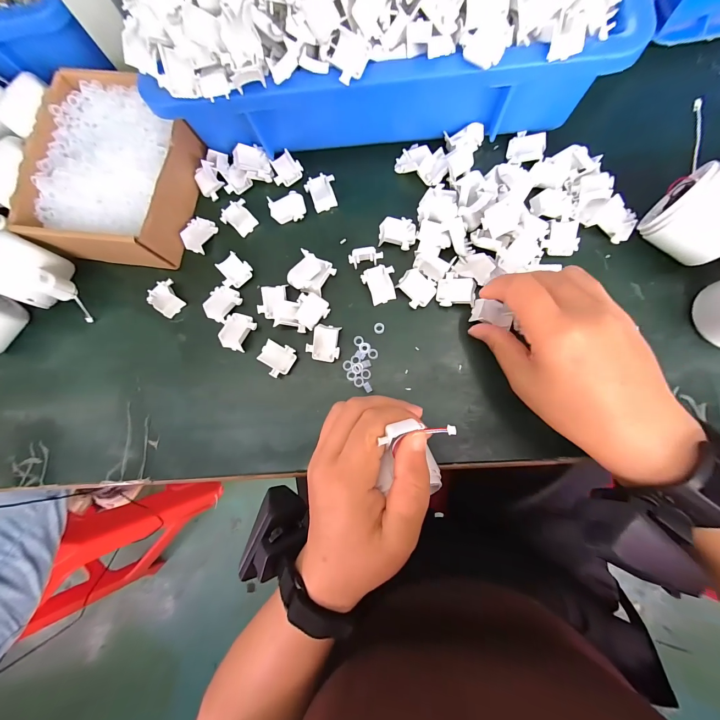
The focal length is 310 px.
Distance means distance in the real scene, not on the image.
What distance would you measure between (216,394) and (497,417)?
24.8cm

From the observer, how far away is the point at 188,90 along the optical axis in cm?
23.3

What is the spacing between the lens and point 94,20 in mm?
271

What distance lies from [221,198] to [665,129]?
424mm

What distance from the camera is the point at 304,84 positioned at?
234 mm

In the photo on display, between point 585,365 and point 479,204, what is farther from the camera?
point 479,204

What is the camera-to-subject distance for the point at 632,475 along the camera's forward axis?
6.90 inches

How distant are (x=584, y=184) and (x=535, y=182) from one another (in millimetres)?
38

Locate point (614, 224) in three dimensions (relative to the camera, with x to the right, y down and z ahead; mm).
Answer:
(215, -115, 262)

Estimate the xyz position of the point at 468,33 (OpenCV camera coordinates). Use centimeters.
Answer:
(7.3, -21.9, 20.8)

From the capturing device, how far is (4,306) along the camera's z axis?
0.30m

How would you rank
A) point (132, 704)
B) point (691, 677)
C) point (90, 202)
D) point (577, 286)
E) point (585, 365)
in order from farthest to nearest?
point (132, 704), point (691, 677), point (90, 202), point (577, 286), point (585, 365)

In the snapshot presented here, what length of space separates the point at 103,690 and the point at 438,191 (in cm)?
169.5

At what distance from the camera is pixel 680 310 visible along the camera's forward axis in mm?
254

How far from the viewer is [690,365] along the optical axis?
248mm

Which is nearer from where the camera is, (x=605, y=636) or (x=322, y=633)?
(x=322, y=633)

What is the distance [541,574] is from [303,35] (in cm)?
51.5

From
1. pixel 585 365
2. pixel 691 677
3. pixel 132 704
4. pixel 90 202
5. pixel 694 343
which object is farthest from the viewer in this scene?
pixel 132 704

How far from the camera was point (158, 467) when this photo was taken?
0.895ft

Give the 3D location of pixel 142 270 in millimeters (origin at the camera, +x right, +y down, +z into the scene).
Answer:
(-220, -91, 312)

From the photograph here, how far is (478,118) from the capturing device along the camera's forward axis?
271 mm

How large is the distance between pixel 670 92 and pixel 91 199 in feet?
1.76

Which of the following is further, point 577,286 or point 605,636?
point 605,636
